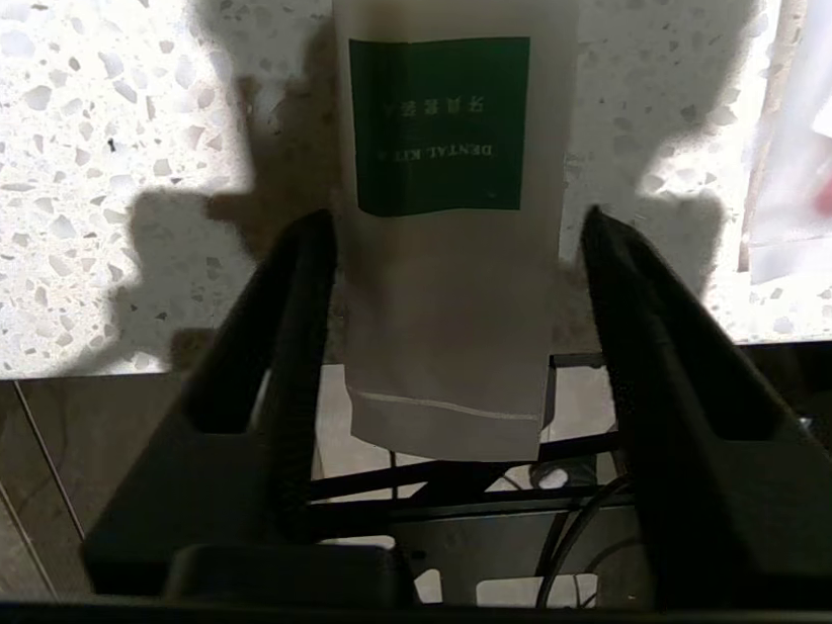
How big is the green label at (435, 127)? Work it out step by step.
Real span ≈ 2.9 cm
Edge pixels: (354, 128), (524, 126)
Span in pixels = √((524 − 354)² + (128 − 126)²) = 170 px
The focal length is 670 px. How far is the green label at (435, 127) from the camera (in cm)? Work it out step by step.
Depth = focal length × real span / span in pixels = 670 × 2.9 / 170 = 11.4 cm
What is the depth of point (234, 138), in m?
0.12
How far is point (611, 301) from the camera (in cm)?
11.8
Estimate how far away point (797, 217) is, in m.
0.12
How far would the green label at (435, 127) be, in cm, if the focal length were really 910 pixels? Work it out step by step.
Depth = focal length × real span / span in pixels = 910 × 2.9 / 170 = 15.5 cm
